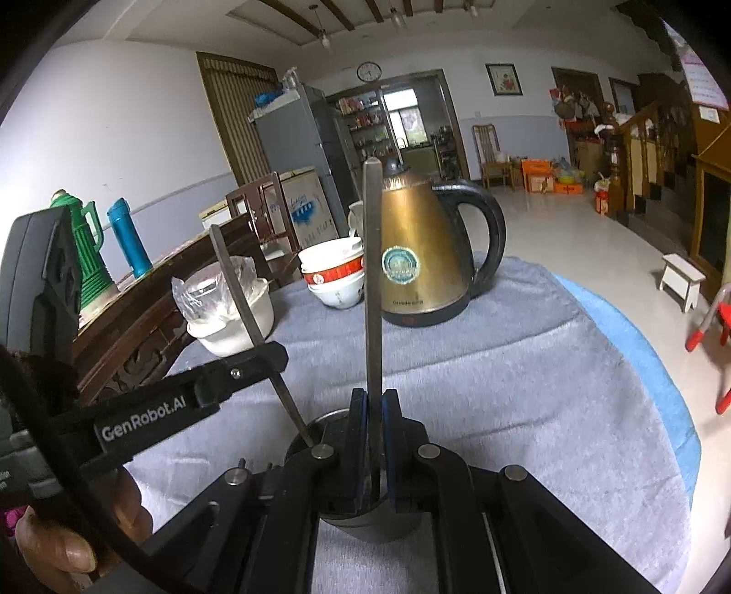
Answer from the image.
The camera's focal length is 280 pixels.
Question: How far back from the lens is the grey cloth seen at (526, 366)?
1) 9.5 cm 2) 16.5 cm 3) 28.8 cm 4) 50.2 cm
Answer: 3

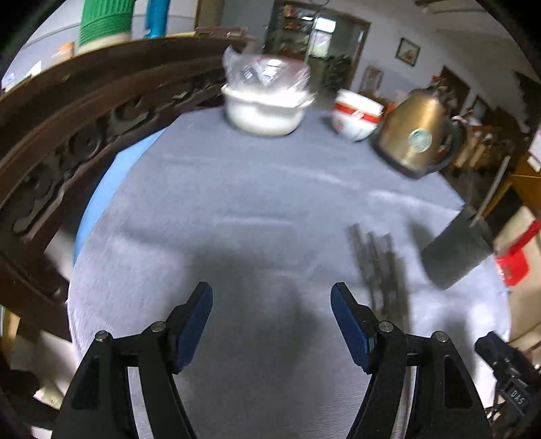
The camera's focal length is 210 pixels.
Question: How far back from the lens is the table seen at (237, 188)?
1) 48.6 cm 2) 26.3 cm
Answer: 2

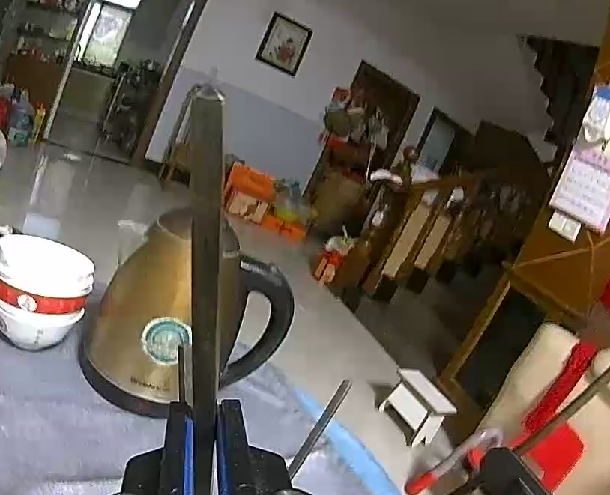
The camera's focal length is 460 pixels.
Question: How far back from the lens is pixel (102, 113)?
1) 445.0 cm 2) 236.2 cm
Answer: 1

